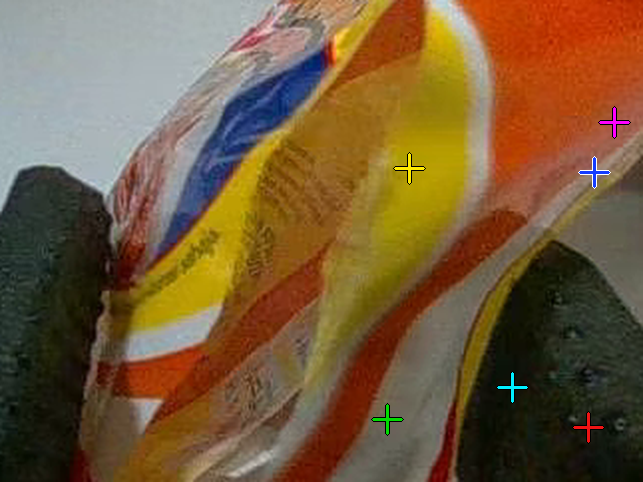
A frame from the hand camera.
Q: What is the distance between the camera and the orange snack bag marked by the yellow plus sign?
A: 6.1cm.
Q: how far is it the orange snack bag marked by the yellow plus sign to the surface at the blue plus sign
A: 1.6cm.
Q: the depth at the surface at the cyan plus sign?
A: 7.6cm.
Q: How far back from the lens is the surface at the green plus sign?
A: 6.9cm.
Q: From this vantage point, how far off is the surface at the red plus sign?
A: 6.8cm.
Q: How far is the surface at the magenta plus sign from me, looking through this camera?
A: 6.5cm.
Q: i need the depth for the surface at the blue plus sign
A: 6.6cm.
